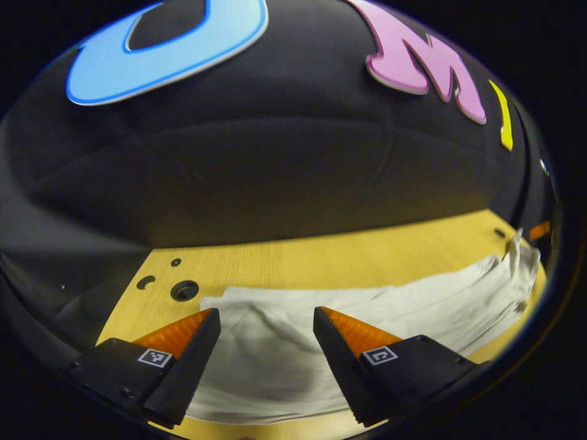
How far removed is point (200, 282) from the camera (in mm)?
319

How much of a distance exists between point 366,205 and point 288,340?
0.278 metres

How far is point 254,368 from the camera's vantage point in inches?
6.63

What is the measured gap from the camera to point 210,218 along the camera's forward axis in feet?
1.027

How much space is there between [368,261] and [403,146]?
24.7 centimetres

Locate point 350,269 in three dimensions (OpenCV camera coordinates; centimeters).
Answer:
(10.9, 10.3, 34.6)

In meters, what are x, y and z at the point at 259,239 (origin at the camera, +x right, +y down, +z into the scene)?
(-0.067, 0.044, 0.383)

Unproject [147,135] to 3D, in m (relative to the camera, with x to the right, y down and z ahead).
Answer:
(-0.181, -0.126, 0.176)

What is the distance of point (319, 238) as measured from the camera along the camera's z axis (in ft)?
1.422

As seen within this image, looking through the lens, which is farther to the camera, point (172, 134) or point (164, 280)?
point (164, 280)

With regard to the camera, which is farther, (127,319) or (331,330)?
(127,319)

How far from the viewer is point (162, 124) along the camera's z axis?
0.173 meters

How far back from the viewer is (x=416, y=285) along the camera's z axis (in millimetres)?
271

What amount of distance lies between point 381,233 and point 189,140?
0.445 m

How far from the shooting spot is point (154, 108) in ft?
0.501

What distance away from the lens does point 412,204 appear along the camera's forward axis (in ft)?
1.176

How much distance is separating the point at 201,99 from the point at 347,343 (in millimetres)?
282

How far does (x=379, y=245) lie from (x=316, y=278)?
177 millimetres

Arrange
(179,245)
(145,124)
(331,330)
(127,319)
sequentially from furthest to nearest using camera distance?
(179,245), (127,319), (145,124), (331,330)

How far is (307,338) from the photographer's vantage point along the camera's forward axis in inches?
8.24

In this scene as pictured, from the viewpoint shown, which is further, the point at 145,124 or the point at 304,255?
the point at 304,255

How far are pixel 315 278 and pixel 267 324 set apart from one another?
130 mm

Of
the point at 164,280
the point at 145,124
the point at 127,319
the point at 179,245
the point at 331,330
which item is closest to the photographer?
the point at 331,330
